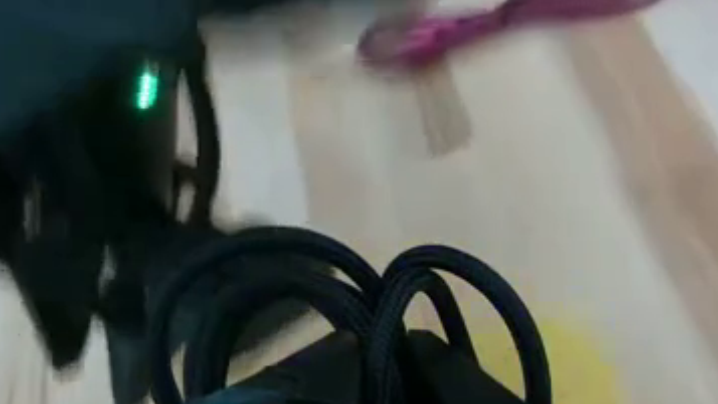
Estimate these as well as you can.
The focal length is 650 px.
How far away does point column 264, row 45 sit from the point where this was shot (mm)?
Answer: approximately 382 mm
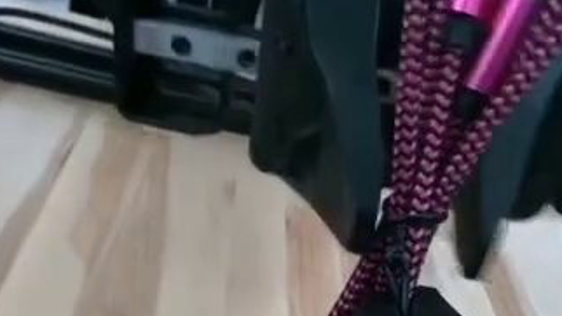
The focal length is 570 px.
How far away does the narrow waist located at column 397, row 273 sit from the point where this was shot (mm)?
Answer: approximately 107 mm
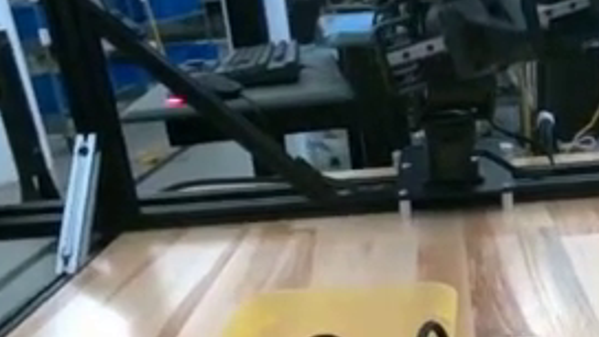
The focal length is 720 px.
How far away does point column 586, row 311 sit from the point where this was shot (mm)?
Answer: approximately 494 mm
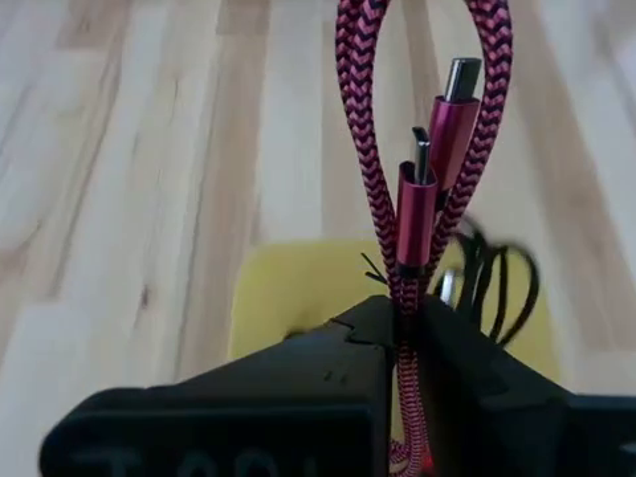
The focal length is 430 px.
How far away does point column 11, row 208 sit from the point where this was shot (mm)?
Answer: approximately 297 mm
